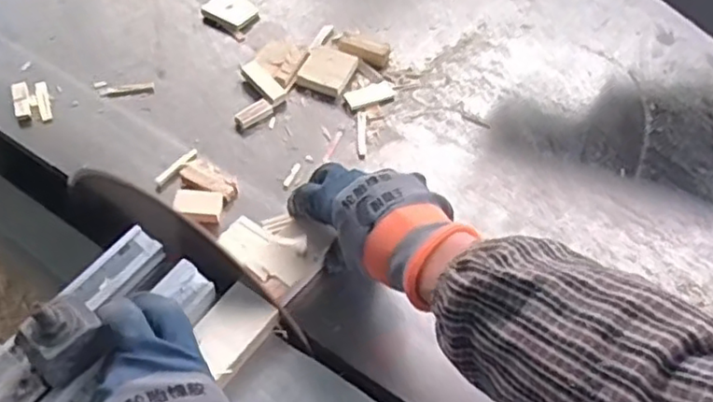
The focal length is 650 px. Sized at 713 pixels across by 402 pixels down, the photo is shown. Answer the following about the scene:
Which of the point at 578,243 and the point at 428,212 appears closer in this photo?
the point at 428,212

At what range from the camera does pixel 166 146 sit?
0.614m

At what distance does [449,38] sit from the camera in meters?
0.722

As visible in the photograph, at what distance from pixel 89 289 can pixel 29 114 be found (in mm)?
258

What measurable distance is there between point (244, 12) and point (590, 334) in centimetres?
54.7

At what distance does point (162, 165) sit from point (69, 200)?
92 mm

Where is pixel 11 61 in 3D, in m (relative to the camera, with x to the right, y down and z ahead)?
(-0.353, -0.143, 0.667)

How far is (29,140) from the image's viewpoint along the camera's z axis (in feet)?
2.008

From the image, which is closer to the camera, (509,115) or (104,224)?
(104,224)

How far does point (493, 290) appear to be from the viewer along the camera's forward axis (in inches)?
14.10

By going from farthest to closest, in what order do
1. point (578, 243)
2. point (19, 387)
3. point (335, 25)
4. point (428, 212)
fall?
point (335, 25)
point (578, 243)
point (428, 212)
point (19, 387)

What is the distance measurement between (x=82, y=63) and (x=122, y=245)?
29.0cm

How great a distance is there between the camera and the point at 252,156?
60.9 cm

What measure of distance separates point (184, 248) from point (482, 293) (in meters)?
0.265

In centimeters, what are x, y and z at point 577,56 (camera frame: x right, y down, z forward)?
(24.2, -15.8, 71.2)

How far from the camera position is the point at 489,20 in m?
0.749

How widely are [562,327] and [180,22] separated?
0.555 meters

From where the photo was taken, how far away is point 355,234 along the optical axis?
462mm

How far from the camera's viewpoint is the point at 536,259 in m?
0.378

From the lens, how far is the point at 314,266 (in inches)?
20.35

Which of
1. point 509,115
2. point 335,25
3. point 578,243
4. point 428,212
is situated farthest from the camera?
point 335,25

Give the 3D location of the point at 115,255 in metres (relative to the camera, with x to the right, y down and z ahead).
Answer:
(-0.174, 0.039, 0.470)

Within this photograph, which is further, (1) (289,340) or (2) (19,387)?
(1) (289,340)
